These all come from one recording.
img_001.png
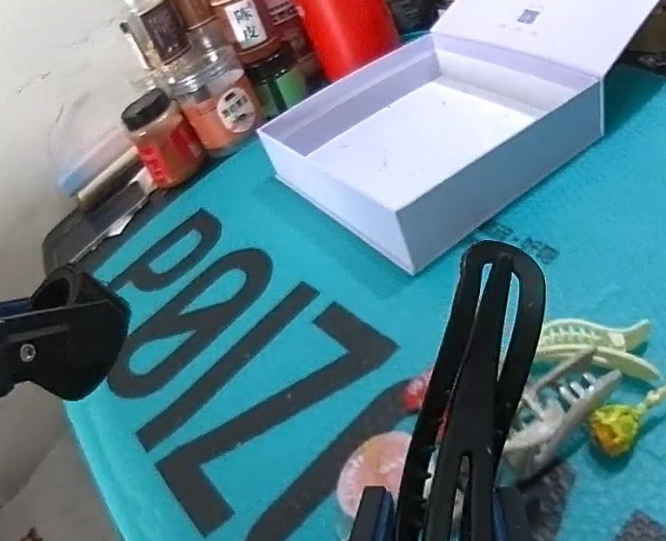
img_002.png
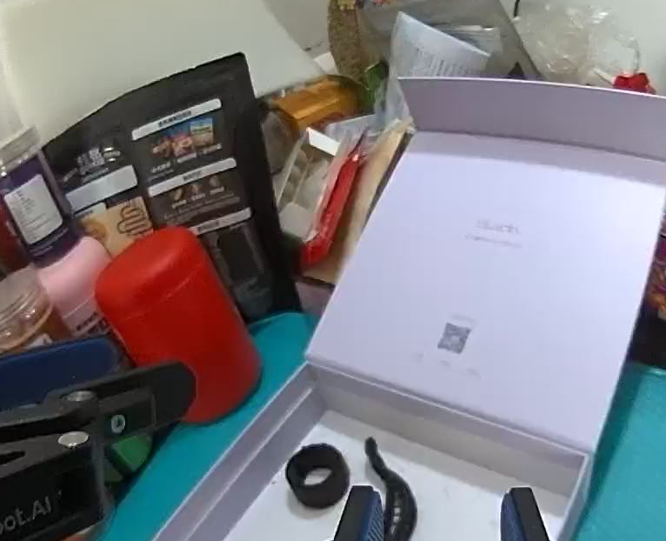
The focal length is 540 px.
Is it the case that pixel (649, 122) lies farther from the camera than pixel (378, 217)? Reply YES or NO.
NO
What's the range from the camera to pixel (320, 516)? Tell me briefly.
Pixel (320, 516) is at a depth of 34.6 centimeters.
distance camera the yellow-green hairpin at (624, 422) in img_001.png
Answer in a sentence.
Seen from the camera, the yellow-green hairpin at (624, 422) in img_001.png lies at a depth of 22.7 centimeters.
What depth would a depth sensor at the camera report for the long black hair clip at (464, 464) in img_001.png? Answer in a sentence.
The long black hair clip at (464, 464) in img_001.png lies at roughly 10.5 centimeters from the camera.
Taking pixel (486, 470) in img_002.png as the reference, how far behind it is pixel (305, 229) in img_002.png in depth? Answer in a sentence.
Seen from the camera, pixel (305, 229) in img_002.png lies further off than pixel (486, 470) in img_002.png by about 15.6 centimeters.
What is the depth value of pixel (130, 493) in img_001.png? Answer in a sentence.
The distance from the camera to pixel (130, 493) in img_001.png is 33.0 centimeters.
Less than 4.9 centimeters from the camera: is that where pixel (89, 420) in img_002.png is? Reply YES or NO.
NO
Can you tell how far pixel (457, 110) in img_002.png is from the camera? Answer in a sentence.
Measured from the camera, pixel (457, 110) in img_002.png is 41.7 centimeters away.
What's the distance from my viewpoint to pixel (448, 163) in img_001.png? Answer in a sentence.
Looking through the camera, pixel (448, 163) in img_001.png is about 45.1 centimeters away.
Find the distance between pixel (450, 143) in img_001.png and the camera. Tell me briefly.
Pixel (450, 143) in img_001.png sits 47.0 centimeters from the camera.
